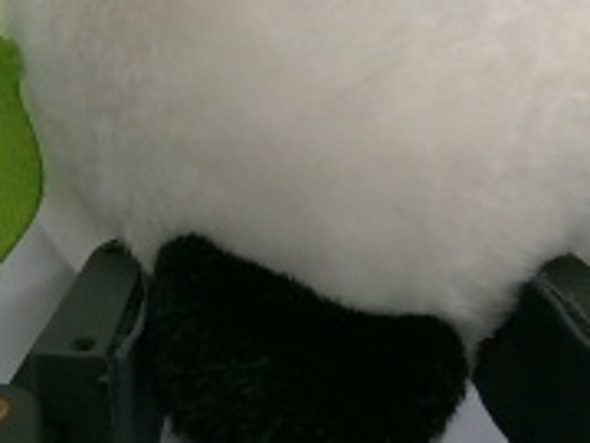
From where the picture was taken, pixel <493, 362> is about 9 cm away.
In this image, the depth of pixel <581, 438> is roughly 7 cm.
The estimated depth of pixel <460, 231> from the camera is 9 cm.
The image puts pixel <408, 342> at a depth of 9 cm.
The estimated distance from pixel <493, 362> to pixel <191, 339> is 4 cm.
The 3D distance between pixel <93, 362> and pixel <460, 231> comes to 4 cm.
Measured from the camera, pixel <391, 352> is 8 cm away.
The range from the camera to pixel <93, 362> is 7 cm.
